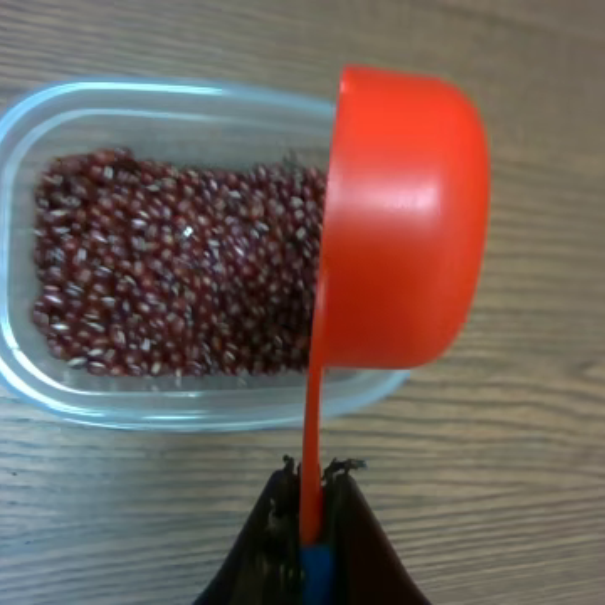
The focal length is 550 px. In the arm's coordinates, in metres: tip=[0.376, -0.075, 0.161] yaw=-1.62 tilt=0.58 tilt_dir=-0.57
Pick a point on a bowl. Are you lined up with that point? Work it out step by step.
Bowl: at (222, 125)
Spot straight below the gripper: (237, 421)
Gap right in the image ≈ -0.005 m
Gap up in the image ≈ 0.107 m
Image right, in the arm's axes = (cos(yaw), sin(yaw)) = (cos(-1.62), sin(-1.62)) = (-0.049, -0.999)
Image up, in the arm's axes = (-sin(yaw), cos(yaw)) = (0.999, -0.049)
Move = gap right * image right + gap up * image up = -0.005 * (-0.049, -0.999) + 0.107 * (0.999, -0.049) = (0.107, 0.000) m
Target = tip + move = (0.376, -0.075) + (0.107, 0.000) = (0.483, -0.075) m
Distance to move = sqrt(0.107^2 + 0.000^2) = 0.107 m
Lined up (within 0.02 m)? 0.107 >= 0.02, so no
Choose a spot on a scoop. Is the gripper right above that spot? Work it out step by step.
Scoop: at (409, 157)
Spot straight below the gripper: (237, 421)
Gap right in the image ≈ 0.016 m
Gap up in the image ≈ 0.062 m
Image right, in the arm's axes = (cos(yaw), sin(yaw)) = (cos(-1.62), sin(-1.62)) = (-0.049, -0.999)
Image up, in the arm's axes = (-sin(yaw), cos(yaw)) = (0.999, -0.049)
Move = gap right * image right + gap up * image up = 0.016 * (-0.049, -0.999) + 0.062 * (0.999, -0.049) = (0.061, -0.019) m
Target = tip + move = (0.376, -0.075) + (0.061, -0.019) = (0.437, -0.094) m
Distance to move = sqrt(0.061^2 + (-0.019)^2) = 0.064 m
Lined up (within 0.02 m)? 0.064 >= 0.02, so no
